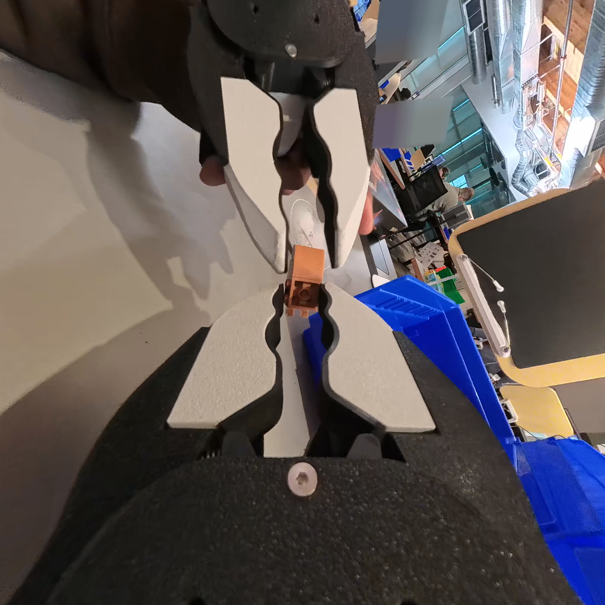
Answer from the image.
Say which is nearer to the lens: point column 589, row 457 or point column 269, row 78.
point column 269, row 78
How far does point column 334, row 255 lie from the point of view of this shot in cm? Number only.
13.5
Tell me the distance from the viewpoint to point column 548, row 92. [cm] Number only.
454.3
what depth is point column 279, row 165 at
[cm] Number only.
17.3
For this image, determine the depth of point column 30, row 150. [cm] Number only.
15.0
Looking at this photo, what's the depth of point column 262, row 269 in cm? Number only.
27.3
